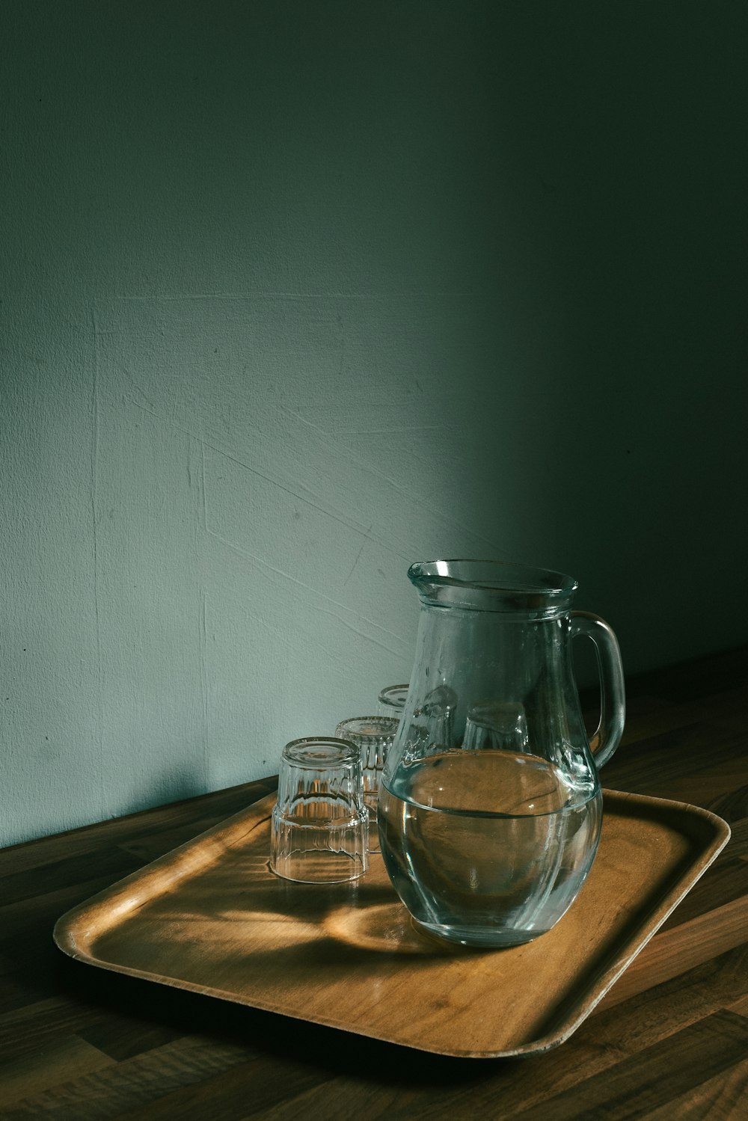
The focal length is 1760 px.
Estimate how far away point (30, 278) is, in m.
1.145
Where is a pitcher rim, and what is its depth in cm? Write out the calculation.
Location: (487, 579)
Edge pixels: (408, 570), (577, 584)
Span in the image = sqrt((577 - 408)^2 + (584 - 570)^2) = 170 px
True span: about 10.3 cm
Depth = focal length * true span / span in the image = 1760 * 10.3 / 170 = 106.6 cm
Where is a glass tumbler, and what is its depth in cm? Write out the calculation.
Location: (320, 813)
Edge pixels: (318, 882), (321, 738)
Span in the image = sqrt((321 - 318)^2 + (882 - 738)^2) = 144 px
True span: about 9.3 cm
Depth = focal length * true span / span in the image = 1760 * 9.3 / 144 = 113.7 cm
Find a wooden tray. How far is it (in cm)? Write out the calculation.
Location: (379, 941)
Edge pixels: (60, 941), (660, 925)
Span in the image = sqrt((660 - 60)^2 + (941 - 925)^2) = 600 px
True span: about 34.7 cm
Depth = focal length * true span / span in the image = 1760 * 34.7 / 600 = 101.8 cm
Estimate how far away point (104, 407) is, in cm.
119.4
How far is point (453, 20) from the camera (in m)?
1.376
